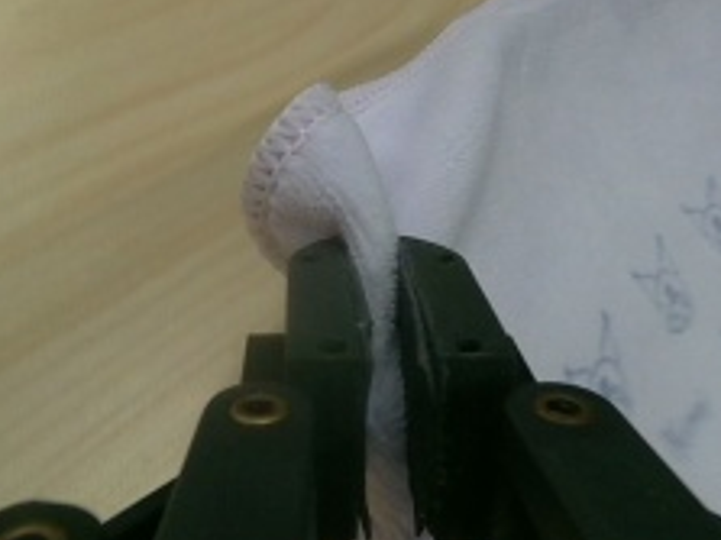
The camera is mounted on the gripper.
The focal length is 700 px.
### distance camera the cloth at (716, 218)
Approximately 9.2 in

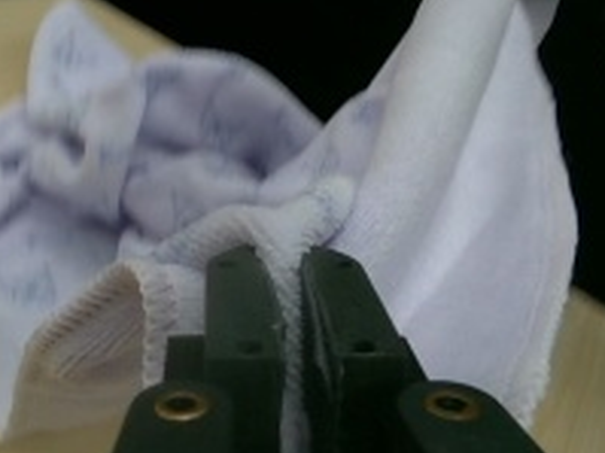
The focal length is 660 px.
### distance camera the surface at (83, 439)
Approximately 9.7 in

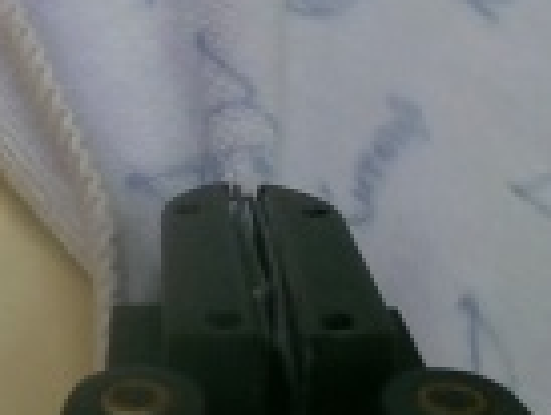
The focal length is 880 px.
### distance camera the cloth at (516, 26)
Approximately 7.1 in

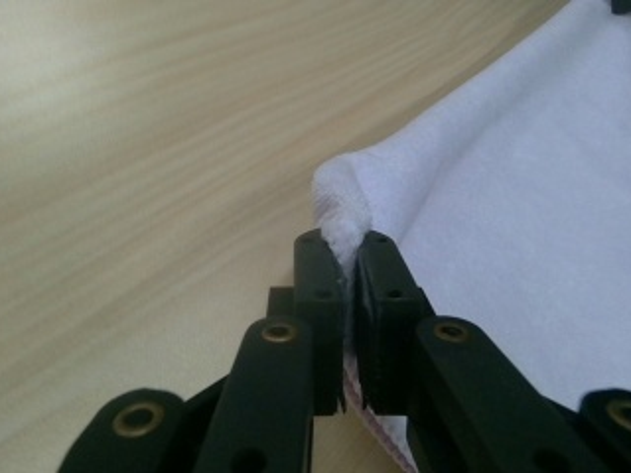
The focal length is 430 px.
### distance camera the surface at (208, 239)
Approximately 6.0 in

